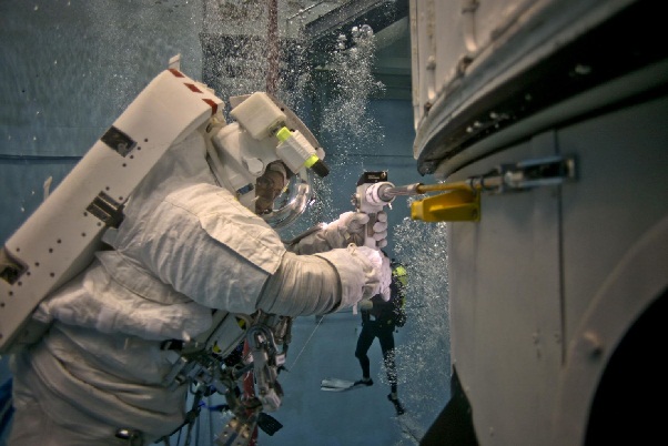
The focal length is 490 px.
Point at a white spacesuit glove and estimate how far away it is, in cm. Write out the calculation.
Location: (342, 233)
Edges: (286, 246), (386, 223)
Size in the image = sqrt((386 - 286)^2 + (246 - 223)^2) = 103 px
Real size ≈ 31.3 cm
Distance = focal length * real size / size in the image = 490 * 31.3 / 103 = 148.9 cm
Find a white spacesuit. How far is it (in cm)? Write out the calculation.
Location: (173, 297)
Edges: (13, 421), (363, 214)
Size in the image = sqrt((363 - 13)^2 + (421 - 214)^2) = 407 px
Real size ≈ 89.9 cm
Distance = focal length * real size / size in the image = 490 * 89.9 / 407 = 108.2 cm
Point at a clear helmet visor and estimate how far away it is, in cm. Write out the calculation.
Location: (290, 201)
Edges: (270, 225), (310, 173)
Size in the image = sqrt((310 - 270)^2 + (225 - 173)^2) = 66 px
Real size ≈ 19.1 cm
Distance = focal length * real size / size in the image = 490 * 19.1 / 66 = 141.8 cm
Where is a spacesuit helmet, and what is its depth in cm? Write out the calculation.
Location: (266, 159)
Edges: (239, 97), (294, 220)
Size in the image = sqrt((294 - 239)^2 + (220 - 97)^2) = 135 px
Real size ≈ 34.9 cm
Distance = focal length * real size / size in the image = 490 * 34.9 / 135 = 126.7 cm
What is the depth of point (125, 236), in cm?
106.9
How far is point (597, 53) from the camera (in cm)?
52.7
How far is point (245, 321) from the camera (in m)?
1.29
